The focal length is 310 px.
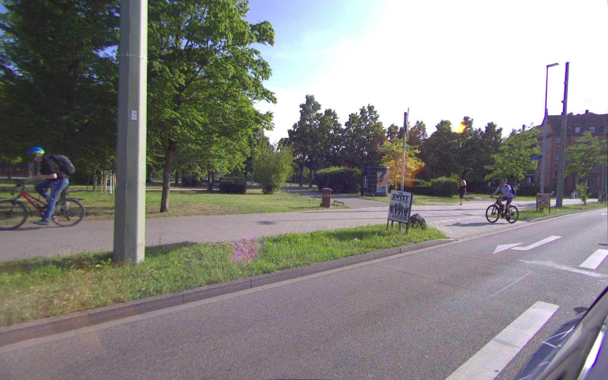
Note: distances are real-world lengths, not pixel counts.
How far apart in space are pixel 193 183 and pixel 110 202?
26235mm

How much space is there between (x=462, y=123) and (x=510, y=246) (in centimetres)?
5443

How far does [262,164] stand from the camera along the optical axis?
93.2ft

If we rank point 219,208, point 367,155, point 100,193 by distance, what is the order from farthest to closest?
point 367,155 > point 100,193 > point 219,208

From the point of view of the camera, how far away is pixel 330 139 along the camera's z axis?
49.8 m

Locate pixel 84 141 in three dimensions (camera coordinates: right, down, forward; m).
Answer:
(-6.10, -1.22, 8.90)

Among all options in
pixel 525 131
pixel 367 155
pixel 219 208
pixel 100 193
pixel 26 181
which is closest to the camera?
pixel 26 181

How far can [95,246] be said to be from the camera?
19.0 feet

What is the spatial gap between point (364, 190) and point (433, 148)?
30.4 m

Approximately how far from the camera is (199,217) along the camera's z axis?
32.4 feet

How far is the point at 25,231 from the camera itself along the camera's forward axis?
6728mm

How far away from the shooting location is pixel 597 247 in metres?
8.00

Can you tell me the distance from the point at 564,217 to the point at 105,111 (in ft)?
81.4

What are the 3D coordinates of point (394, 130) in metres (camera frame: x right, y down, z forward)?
(15.15, -8.69, 50.63)

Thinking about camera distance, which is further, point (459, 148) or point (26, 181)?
point (459, 148)

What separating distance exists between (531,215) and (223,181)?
21.5m

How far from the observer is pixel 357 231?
8515 millimetres

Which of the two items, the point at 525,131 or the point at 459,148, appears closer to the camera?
the point at 525,131

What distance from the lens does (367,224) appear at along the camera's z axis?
974cm

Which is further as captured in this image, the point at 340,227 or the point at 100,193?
the point at 100,193

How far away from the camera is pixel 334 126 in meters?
54.3

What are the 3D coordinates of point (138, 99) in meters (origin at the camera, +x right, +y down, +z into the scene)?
(-2.53, -1.31, 4.94)

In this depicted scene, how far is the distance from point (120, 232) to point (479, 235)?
971 cm
